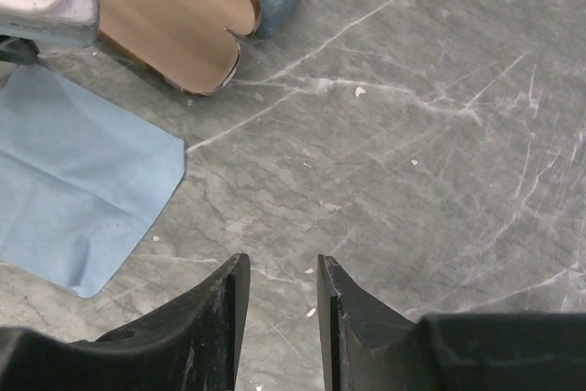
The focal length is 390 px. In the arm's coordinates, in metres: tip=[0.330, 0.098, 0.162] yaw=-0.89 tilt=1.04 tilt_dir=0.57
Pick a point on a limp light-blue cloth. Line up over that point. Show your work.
Limp light-blue cloth: at (52, 190)
Spot straight below the gripper: (254, 271)
Error right in the picture: about -0.145 m
Error up in the picture: about 0.057 m
Picture right, in the arm's axes = (cos(yaw), sin(yaw)) = (cos(-0.89), sin(-0.89)) = (0.629, -0.777)
Picture up, in the arm's axes = (-sin(yaw), cos(yaw)) = (0.777, 0.629)
Move = error right * picture right + error up * picture up = -0.145 * (0.629, -0.777) + 0.057 * (0.777, 0.629) = (-0.047, 0.149) m
Goal = tip + move = (0.330, 0.098) + (-0.047, 0.149) = (0.283, 0.247) m
Distance to move = sqrt((-0.047)^2 + 0.149^2) = 0.156 m
Lined up to begin with (within 0.02 m)? 0.156 >= 0.02, so no
